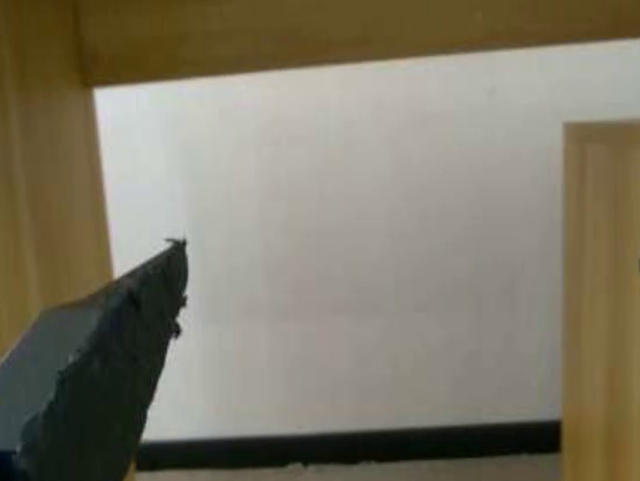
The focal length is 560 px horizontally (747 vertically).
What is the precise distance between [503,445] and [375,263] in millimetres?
365

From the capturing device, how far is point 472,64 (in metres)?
0.97

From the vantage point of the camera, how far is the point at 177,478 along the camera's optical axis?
113.4cm

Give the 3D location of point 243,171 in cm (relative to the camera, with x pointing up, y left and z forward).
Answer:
(9.6, 13.8, 106.3)

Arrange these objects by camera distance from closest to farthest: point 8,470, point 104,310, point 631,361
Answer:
point 8,470
point 104,310
point 631,361

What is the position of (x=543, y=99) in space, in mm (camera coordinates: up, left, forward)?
(186, -393, 960)

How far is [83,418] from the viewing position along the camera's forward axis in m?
0.08

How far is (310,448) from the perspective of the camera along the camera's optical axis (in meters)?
1.12

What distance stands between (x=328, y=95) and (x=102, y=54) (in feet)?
1.25

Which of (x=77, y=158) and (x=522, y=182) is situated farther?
(x=522, y=182)

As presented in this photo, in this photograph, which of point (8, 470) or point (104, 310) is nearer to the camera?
point (8, 470)

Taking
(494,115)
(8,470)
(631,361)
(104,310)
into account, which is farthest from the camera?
(494,115)

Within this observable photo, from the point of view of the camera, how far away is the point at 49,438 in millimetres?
76

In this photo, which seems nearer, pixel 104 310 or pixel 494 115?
pixel 104 310

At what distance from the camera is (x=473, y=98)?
38.49 inches

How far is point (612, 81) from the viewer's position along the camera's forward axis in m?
0.94

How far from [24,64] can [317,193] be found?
50.7cm

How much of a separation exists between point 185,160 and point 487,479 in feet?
2.33

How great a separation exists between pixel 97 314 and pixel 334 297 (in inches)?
38.65

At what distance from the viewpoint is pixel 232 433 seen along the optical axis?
1143 mm

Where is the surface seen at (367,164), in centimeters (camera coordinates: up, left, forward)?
(10.4, -8.8, 102.4)

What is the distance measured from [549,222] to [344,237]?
1.235 feet

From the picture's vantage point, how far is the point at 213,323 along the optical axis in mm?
1115
